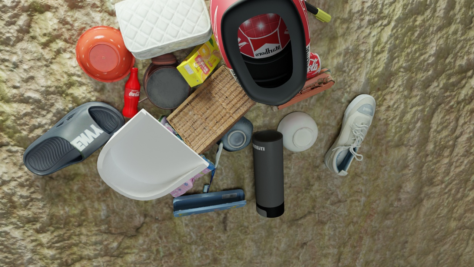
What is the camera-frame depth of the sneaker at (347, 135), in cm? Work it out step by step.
Opposite edges: (371, 95), (335, 173)
Real size across the view ≈ 24.2 cm
Size in pixels = sqrt((371 - 335)^2 + (173 - 95)^2) = 86 px
Focal length ≈ 340 px
Distance from the camera = focal length * real size / size in pixels = 340 * 24.2 / 86 = 95.7 cm
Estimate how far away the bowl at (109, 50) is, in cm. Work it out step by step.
Opposite edges: (76, 58), (135, 58)
Real size across the view ≈ 13.3 cm
Size in pixels = 135 - 76 = 59 px
Distance from the camera = focal length * real size / size in pixels = 340 * 13.3 / 59 = 76.6 cm
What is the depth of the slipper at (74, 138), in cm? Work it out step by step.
Opposite edges: (32, 172), (112, 106)
Real size across the view ≈ 24.7 cm
Size in pixels = sqrt((112 - 32)^2 + (172 - 106)^2) = 104 px
Distance from the camera = focal length * real size / size in pixels = 340 * 24.7 / 104 = 80.8 cm
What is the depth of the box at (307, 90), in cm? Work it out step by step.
Opposite edges: (273, 111), (329, 69)
Real size across the view ≈ 18.4 cm
Size in pixels = sqrt((329 - 273)^2 + (111 - 69)^2) = 70 px
Distance from the camera = focal length * real size / size in pixels = 340 * 18.4 / 70 = 89.4 cm
